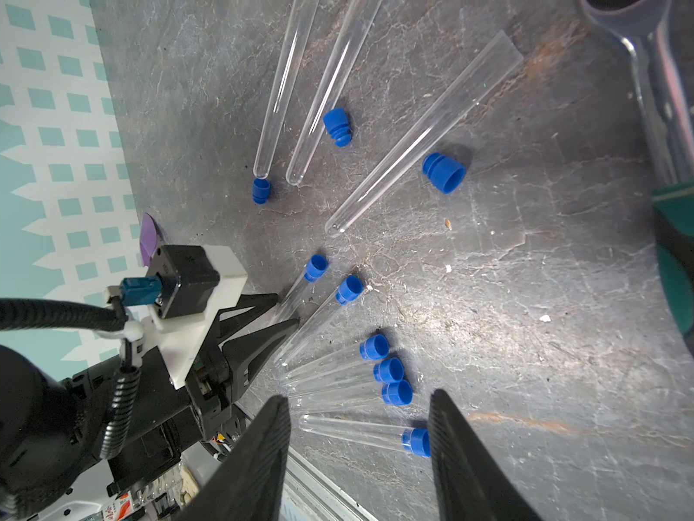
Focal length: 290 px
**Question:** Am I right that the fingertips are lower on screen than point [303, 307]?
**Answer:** yes

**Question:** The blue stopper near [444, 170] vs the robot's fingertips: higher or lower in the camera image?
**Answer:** higher

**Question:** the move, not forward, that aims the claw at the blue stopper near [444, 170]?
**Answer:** right by 45 mm, up by 56 mm

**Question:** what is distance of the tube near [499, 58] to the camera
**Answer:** 136 mm

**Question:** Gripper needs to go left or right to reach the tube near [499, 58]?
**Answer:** right

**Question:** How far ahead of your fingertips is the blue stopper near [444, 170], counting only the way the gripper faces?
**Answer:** 91 mm

